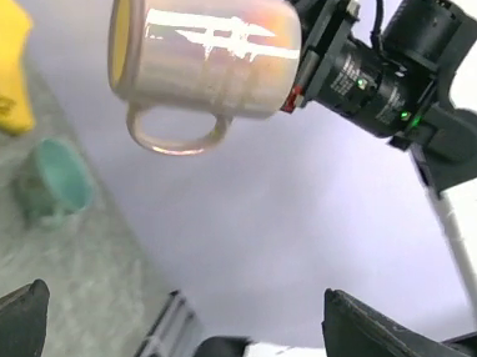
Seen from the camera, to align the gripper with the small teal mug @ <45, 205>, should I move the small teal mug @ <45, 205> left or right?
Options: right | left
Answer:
right
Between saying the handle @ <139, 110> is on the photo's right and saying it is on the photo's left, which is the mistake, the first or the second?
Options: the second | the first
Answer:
the first
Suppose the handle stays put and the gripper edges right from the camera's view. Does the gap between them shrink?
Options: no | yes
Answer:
no
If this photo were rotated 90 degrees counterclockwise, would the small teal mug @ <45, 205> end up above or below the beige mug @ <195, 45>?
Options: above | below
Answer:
below
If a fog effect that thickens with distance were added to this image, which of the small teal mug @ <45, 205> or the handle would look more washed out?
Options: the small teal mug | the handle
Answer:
the small teal mug
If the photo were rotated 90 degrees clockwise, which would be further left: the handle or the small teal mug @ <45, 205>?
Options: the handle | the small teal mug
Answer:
the small teal mug
